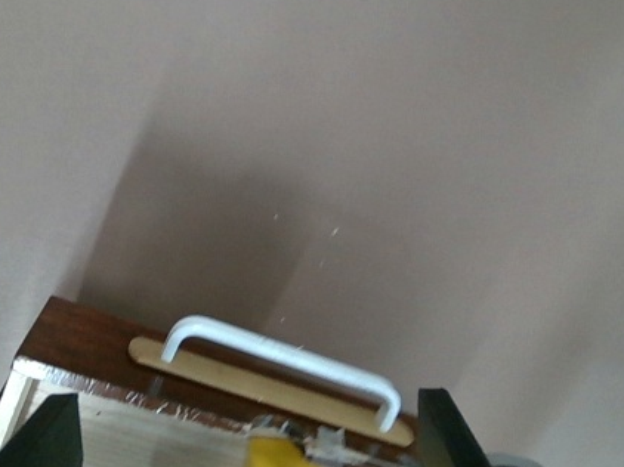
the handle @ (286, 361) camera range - 37.3 centimeters
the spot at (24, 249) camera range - 47.4 centimeters
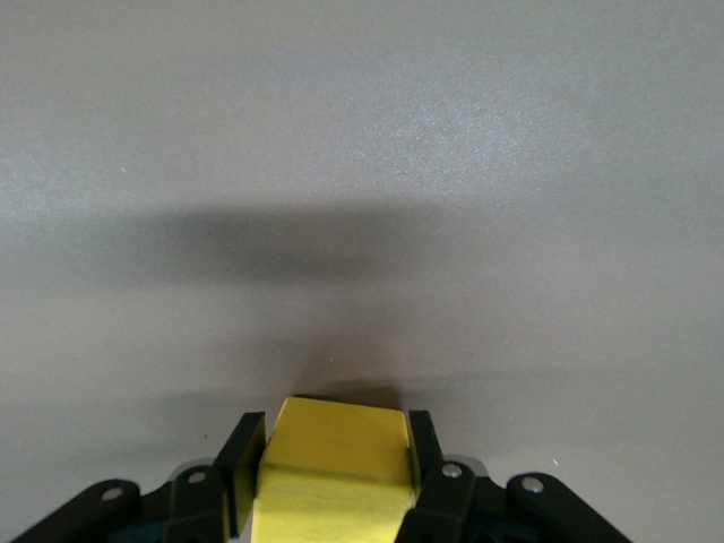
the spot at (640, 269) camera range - 16.8 centimeters
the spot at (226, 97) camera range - 15.9 centimeters
